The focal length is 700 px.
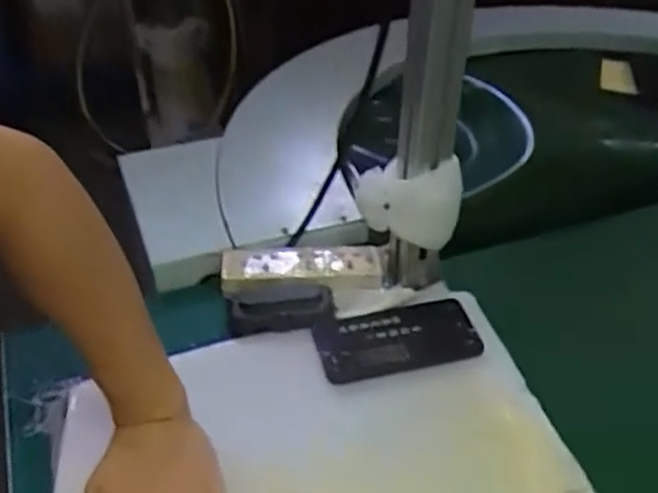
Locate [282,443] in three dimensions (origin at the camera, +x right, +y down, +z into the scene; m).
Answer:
(-0.040, 0.170, 0.605)

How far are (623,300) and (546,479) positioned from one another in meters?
0.352

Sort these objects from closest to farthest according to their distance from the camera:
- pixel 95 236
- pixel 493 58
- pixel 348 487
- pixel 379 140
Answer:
1. pixel 95 236
2. pixel 348 487
3. pixel 379 140
4. pixel 493 58

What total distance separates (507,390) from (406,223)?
185 mm

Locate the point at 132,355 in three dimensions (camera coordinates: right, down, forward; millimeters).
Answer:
(-146, 81, 519)

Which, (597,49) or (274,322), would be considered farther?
(597,49)

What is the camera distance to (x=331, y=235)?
81.5cm

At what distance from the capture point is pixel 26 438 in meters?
0.624

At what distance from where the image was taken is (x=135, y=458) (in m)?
0.553

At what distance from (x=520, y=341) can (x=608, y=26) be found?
855 mm

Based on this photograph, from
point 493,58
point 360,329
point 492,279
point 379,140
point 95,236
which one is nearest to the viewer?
point 95,236

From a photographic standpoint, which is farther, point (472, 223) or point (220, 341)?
point (472, 223)

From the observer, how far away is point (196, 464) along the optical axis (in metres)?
0.552

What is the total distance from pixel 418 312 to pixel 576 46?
36.58 inches

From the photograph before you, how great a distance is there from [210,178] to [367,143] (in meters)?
0.249

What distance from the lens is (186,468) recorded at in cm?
55.0

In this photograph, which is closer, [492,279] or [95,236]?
[95,236]

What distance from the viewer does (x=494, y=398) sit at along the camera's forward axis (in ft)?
2.078

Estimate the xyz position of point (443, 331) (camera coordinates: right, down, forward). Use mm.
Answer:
(114, 85, 696)

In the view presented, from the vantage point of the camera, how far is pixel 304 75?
3.867 feet

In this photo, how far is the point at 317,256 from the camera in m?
0.778

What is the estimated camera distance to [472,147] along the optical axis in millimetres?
1032

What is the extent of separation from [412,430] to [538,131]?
807 mm
